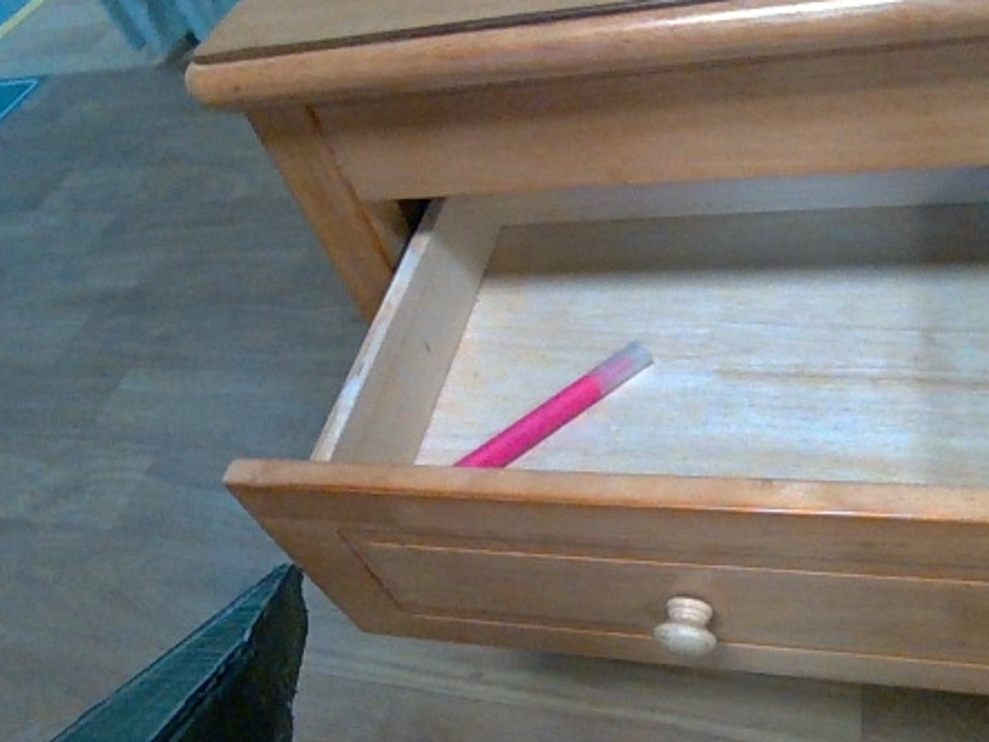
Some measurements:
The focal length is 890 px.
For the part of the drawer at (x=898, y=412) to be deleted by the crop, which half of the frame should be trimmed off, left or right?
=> right
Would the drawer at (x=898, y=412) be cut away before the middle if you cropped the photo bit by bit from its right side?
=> yes
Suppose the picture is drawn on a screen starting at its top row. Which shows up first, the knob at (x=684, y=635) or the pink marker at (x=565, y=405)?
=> the pink marker
